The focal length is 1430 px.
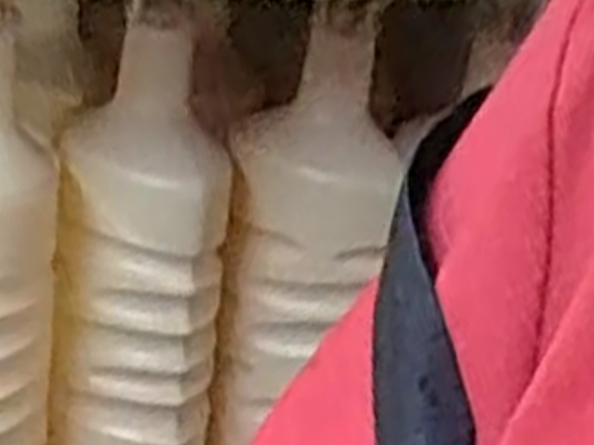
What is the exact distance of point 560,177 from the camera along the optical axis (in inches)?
10.12

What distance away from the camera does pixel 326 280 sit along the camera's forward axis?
611 millimetres

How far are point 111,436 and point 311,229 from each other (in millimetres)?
122

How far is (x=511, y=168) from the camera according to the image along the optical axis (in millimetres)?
270

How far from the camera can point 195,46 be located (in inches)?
23.42

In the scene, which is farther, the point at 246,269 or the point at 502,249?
the point at 246,269

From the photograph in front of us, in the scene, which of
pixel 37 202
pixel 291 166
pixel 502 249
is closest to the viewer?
pixel 502 249

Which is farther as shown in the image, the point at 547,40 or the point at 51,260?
the point at 51,260

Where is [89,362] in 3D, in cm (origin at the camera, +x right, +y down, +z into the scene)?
(-8.6, 5.8, 59.0)

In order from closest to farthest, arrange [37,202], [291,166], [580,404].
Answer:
[580,404] → [37,202] → [291,166]

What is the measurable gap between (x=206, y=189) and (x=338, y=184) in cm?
5.9

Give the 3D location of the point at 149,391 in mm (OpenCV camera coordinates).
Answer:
(-61, 71, 592)

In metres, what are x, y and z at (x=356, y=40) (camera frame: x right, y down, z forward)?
(0.025, -0.077, 0.614)

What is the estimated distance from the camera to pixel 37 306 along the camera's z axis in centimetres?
54.7

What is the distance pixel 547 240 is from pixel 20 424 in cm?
34.5

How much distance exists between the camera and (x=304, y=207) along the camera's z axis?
0.59 metres

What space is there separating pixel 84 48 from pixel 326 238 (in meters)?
0.16

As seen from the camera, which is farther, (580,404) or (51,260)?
(51,260)

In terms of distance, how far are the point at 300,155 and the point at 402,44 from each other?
7.2 centimetres

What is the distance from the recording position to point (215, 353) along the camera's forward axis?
60.1cm

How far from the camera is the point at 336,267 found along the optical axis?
0.61 m

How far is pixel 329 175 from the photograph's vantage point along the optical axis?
1.949ft

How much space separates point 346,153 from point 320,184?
0.02 m
